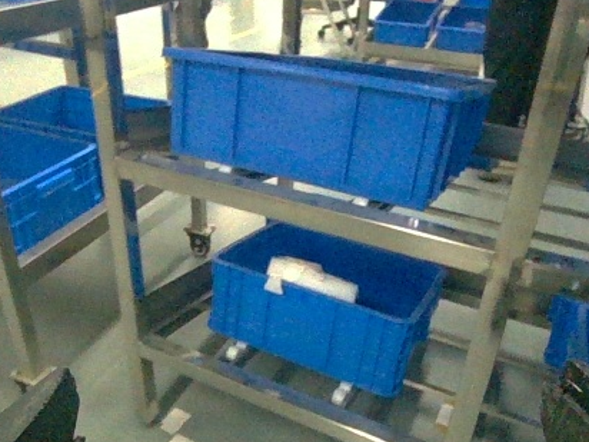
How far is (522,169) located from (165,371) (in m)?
1.054

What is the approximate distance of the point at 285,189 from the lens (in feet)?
2.898

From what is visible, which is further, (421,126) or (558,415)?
(421,126)

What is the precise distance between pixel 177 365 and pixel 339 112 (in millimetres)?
611

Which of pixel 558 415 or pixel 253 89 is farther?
pixel 253 89

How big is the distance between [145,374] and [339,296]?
1.529ft

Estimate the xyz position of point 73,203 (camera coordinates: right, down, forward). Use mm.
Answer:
(-516, -40, 1334)

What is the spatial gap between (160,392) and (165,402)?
35 mm

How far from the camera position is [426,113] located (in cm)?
79.3

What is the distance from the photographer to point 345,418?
102.7 cm

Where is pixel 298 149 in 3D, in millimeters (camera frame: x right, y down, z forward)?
(4, -108, 888)

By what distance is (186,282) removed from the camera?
4.365 feet

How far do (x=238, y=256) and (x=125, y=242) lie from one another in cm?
26.6

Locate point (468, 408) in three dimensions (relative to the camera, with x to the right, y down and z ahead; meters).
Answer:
(0.261, 0.284, 0.877)

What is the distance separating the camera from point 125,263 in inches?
42.66

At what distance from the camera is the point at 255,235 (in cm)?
131.6

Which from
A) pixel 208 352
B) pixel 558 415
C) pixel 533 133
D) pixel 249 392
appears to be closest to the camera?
pixel 558 415

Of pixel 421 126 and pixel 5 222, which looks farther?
pixel 5 222

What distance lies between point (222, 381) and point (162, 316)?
0.245 m

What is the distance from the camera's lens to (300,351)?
1131 mm

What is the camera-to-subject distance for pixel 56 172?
125.8 cm

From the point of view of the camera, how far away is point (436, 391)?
1.238 meters

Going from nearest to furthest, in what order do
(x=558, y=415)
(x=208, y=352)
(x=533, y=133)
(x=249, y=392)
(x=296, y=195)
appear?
(x=558, y=415) < (x=533, y=133) < (x=296, y=195) < (x=249, y=392) < (x=208, y=352)
